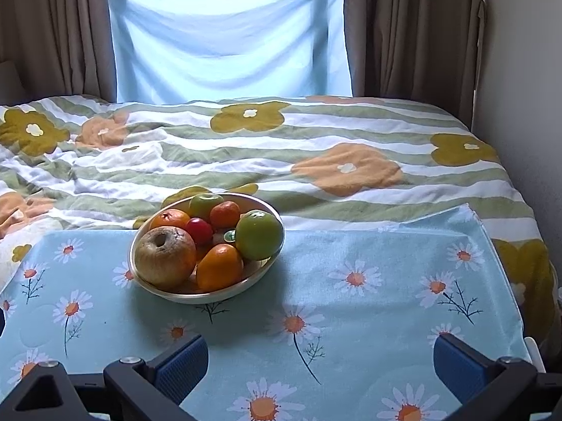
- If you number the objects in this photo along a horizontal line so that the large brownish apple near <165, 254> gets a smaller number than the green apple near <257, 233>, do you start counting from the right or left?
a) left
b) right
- a
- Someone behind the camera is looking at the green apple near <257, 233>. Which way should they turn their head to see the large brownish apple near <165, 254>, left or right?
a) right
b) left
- b
